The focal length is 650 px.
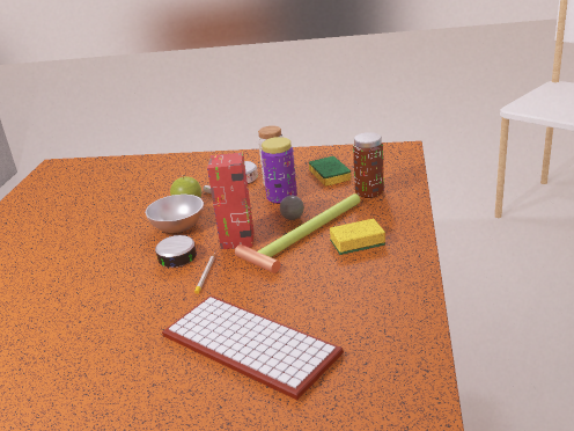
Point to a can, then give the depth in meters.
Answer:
[176,251], 1.355 meters

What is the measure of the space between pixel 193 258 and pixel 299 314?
1.015 feet

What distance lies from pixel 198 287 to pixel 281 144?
43.2cm

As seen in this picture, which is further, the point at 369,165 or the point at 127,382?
the point at 369,165

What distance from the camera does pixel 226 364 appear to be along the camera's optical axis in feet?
3.51

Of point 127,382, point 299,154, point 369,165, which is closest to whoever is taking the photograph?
point 127,382

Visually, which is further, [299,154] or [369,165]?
[299,154]

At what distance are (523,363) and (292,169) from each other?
3.195 ft

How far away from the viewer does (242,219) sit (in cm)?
138.0

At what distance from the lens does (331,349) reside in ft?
3.49

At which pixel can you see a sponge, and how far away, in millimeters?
(330, 170), 1658 millimeters

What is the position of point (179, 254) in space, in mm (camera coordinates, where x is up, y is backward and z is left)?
(-81, -1351, 224)

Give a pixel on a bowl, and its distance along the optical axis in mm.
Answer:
[175, 211], 1564 mm

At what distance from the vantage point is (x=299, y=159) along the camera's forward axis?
1.81 metres

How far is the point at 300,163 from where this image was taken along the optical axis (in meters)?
1.78

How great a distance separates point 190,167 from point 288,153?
0.42 m

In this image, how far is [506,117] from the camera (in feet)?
8.27

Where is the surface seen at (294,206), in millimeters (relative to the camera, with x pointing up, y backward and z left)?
(19, -1469, -16)

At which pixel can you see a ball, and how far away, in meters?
(292,207), 1.468 meters

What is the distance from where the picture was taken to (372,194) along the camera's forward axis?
155.2cm

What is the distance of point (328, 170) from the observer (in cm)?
165.9
